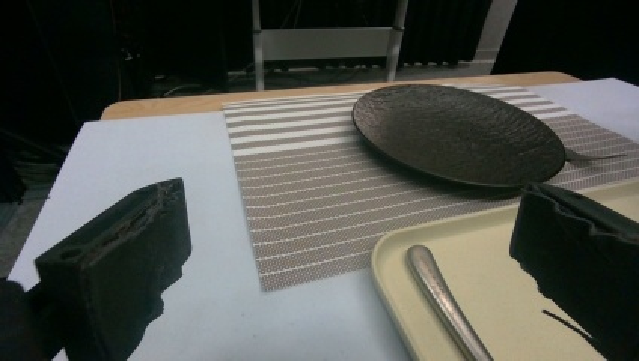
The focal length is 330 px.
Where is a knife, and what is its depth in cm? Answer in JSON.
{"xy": [422, 265], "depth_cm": 21.1}
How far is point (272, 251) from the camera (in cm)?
22.2
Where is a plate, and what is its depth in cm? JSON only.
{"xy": [460, 136], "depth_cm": 34.7}
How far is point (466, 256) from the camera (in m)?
0.224
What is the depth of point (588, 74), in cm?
106.5
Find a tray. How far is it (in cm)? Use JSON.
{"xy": [466, 239], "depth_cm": 23.6}
